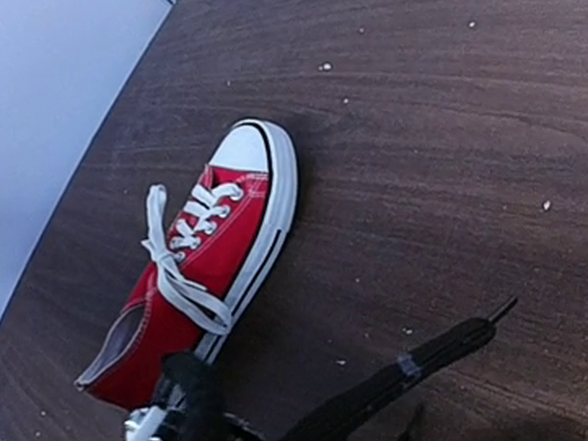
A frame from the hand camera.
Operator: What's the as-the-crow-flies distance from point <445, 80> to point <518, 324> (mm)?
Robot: 198
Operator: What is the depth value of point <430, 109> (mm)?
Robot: 395
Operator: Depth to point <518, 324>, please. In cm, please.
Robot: 28.7
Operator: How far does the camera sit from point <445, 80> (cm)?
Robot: 40.0
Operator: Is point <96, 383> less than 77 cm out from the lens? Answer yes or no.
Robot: yes
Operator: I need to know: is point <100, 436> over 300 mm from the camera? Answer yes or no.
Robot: yes
